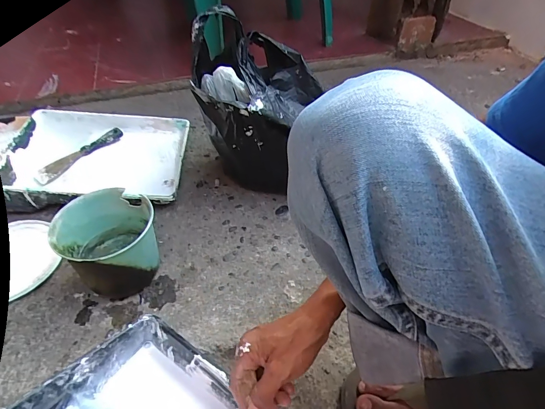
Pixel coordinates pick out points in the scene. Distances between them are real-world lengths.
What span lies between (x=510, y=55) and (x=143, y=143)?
1.375 m

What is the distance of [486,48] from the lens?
1351 mm

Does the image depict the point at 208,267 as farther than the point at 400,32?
No

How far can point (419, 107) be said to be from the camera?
17.6 centimetres

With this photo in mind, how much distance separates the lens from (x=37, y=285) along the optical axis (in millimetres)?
556

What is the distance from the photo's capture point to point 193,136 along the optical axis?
2.943ft

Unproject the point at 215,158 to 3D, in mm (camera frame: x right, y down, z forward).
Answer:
(-138, -112, 831)

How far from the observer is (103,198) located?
53.8 cm

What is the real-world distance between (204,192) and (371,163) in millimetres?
600

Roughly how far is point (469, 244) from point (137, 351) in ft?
1.402

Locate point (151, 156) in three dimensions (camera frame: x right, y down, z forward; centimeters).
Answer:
(-27.8, -11.1, 79.0)

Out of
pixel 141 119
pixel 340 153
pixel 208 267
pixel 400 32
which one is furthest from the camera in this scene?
pixel 400 32

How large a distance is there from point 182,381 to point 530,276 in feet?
1.306

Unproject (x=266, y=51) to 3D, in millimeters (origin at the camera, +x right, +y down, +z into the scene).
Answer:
(-10, -267, 601)

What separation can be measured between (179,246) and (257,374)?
0.341 m

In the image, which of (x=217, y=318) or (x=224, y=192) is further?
(x=224, y=192)

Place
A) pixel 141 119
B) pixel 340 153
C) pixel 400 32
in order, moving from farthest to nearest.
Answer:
pixel 400 32, pixel 141 119, pixel 340 153

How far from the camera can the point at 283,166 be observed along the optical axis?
2.146 ft

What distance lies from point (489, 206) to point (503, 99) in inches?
6.95

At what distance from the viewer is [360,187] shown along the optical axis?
0.174m

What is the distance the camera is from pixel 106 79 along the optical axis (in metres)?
1.053

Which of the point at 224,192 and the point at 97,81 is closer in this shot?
the point at 224,192

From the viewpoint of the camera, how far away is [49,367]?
1.531ft
